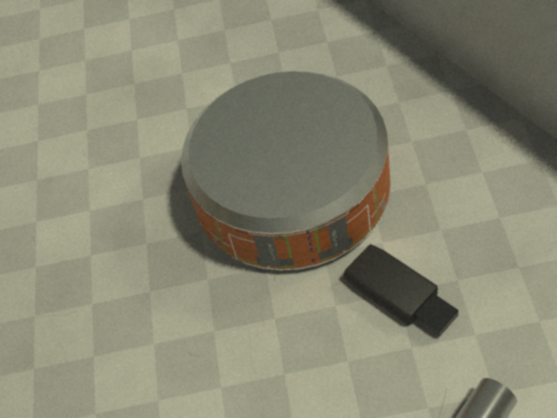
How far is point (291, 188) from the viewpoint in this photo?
1.107 ft

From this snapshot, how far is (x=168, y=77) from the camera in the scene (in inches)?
17.07

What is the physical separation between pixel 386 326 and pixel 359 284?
0.77 inches

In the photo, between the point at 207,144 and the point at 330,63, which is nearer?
the point at 207,144

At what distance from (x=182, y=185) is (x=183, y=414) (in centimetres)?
10.9

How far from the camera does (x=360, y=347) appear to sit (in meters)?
0.332

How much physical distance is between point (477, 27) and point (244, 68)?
0.378 feet

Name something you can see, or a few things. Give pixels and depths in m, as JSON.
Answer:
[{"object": "plug", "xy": [399, 290], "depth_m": 0.335}]

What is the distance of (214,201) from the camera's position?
33.9cm

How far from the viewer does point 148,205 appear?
1.271ft

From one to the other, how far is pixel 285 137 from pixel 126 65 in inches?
5.04

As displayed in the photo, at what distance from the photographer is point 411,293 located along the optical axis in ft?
1.095

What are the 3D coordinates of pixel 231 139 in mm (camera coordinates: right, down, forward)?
(-19, -28, 356)

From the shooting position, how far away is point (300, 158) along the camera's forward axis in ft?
1.133

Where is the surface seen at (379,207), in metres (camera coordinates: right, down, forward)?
(0.041, -0.001, 0.354)

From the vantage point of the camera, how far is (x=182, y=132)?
410 millimetres

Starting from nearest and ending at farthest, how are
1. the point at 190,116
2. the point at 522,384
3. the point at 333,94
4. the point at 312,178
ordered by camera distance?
the point at 522,384
the point at 312,178
the point at 333,94
the point at 190,116

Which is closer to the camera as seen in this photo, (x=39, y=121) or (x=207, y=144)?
(x=207, y=144)
